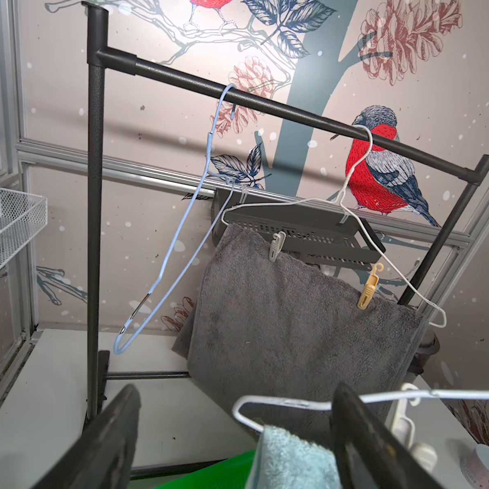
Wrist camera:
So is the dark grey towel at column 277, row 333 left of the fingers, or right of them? right
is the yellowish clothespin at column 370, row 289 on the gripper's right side yes
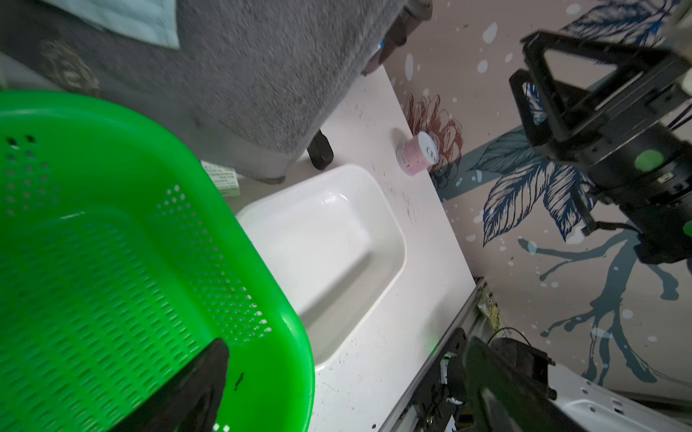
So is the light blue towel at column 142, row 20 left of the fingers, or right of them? left
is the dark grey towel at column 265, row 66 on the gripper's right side no
